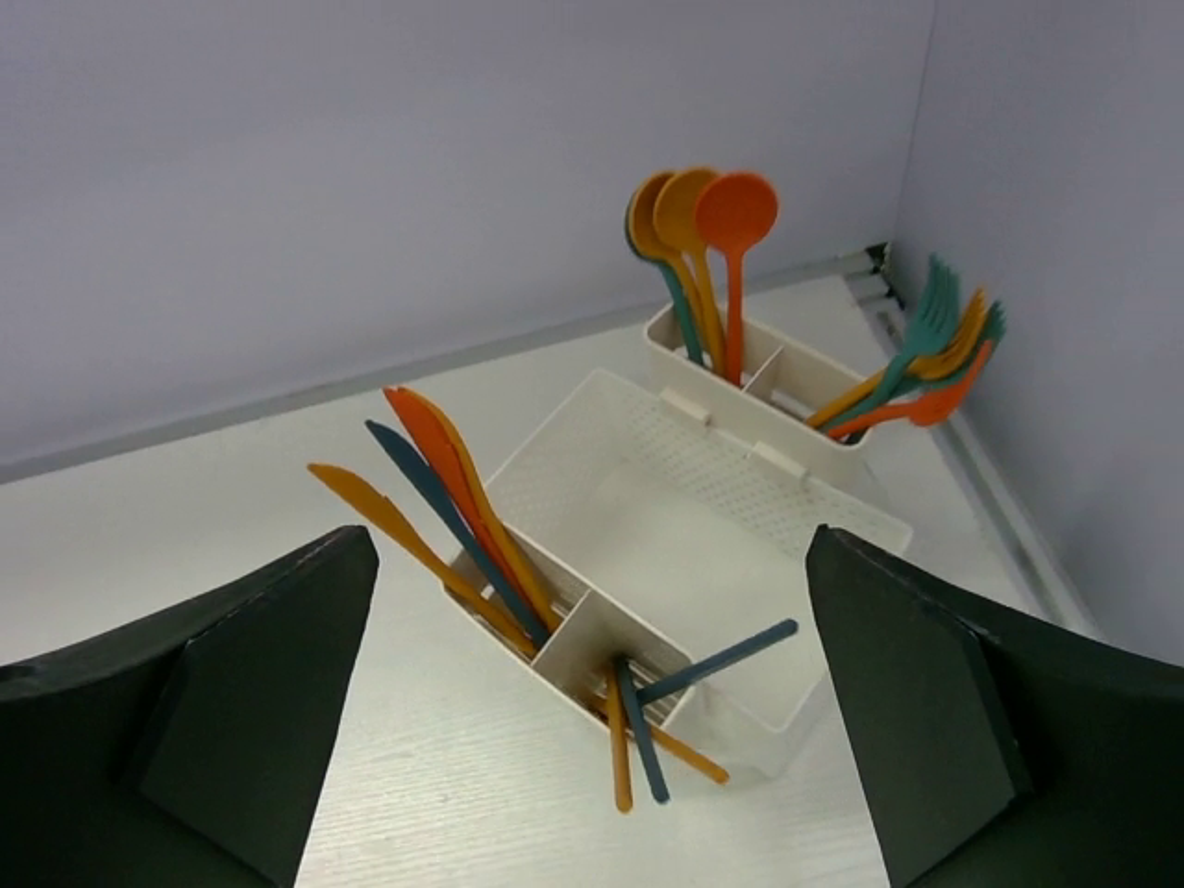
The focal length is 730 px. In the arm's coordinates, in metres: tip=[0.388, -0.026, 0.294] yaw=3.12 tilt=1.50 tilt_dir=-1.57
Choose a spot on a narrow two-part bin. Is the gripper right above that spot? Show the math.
Narrow two-part bin: pixel (589, 639)
Where the gripper would land: (688, 810)
Error right in the picture ≈ -0.035 m
Error up in the picture ≈ 0.057 m
Picture right, in the arm's axes = (cos(yaw), sin(yaw)) = (cos(3.12), sin(3.12)) = (-1.000, 0.022)
Picture up, in the arm's axes = (-sin(yaw), cos(yaw)) = (-0.022, -1.000)
Move = error right × picture right + error up × picture up = -0.035 × (-1.000, 0.022) + 0.057 × (-0.022, -1.000) = (0.034, -0.058) m
New position = tip + move = (0.388, -0.026) + (0.034, -0.058) = (0.422, -0.084) m
Length of the move = √(0.034² + (-0.058)²) = 0.067 m
Lined up (within 0.02 m)? 0.067 ≥ 0.02, so no
